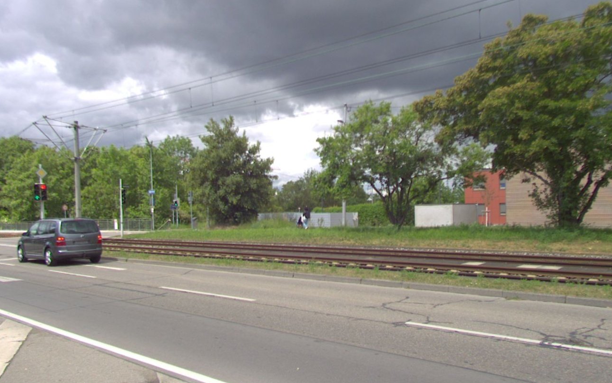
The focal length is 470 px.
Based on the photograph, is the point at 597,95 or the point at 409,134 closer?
the point at 597,95

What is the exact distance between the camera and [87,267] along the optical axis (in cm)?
1566

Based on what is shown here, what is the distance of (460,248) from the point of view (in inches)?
710

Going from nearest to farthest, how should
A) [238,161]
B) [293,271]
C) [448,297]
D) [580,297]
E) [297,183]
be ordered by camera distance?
[580,297] → [448,297] → [293,271] → [238,161] → [297,183]

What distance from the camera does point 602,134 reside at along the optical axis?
1693 cm

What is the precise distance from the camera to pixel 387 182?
2582cm

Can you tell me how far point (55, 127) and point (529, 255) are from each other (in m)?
27.2

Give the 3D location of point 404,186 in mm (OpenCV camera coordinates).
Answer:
(4999, -219, 24441)

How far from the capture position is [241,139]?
1701 inches

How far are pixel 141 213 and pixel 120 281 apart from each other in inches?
1705

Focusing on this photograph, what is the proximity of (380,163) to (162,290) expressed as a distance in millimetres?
14774

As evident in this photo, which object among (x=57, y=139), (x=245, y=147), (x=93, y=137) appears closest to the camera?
(x=57, y=139)

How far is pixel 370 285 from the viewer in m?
10.3

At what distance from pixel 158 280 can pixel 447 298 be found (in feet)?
23.4

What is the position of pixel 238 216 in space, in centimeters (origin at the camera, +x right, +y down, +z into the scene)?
(-566, 203, 3928)

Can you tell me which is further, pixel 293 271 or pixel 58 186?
pixel 58 186

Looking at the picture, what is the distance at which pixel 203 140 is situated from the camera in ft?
135

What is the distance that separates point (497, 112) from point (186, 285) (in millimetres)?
13182

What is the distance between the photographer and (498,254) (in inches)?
657

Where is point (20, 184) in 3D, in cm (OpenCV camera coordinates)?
(-4526, -103, 7367)

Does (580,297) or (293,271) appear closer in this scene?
(580,297)

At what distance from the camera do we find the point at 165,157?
54186 millimetres

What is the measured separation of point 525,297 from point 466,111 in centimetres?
1470
